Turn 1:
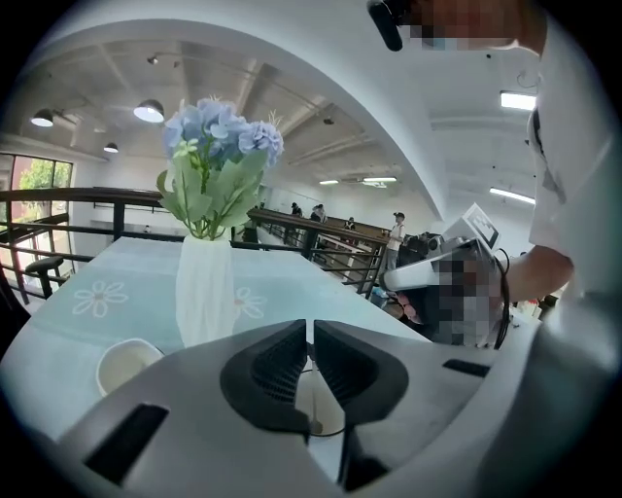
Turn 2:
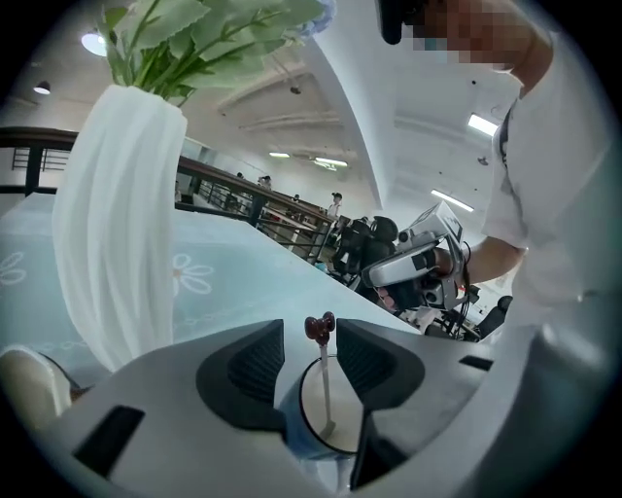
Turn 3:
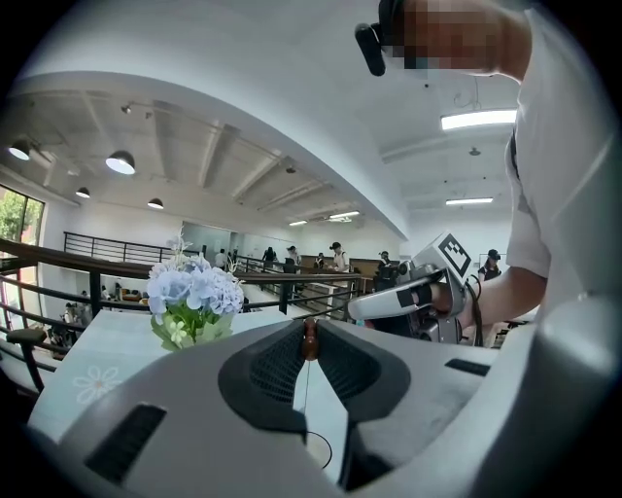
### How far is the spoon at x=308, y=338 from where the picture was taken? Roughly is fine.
10 centimetres

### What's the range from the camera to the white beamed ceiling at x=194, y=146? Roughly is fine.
259 centimetres

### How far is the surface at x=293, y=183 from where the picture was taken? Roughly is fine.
414 centimetres

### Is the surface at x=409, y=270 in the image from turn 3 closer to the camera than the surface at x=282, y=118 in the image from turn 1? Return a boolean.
true

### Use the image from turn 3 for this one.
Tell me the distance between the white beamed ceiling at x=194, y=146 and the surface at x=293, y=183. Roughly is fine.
284 centimetres

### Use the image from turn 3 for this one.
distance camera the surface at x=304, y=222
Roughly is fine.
559 centimetres

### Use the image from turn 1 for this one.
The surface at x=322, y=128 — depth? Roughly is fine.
306 centimetres

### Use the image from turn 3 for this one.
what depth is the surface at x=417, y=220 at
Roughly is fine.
415 centimetres

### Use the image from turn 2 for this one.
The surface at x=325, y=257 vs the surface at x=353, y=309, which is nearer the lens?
the surface at x=353, y=309

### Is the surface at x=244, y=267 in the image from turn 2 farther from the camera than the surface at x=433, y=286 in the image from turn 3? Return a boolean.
true

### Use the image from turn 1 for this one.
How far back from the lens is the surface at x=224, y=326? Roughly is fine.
17 centimetres

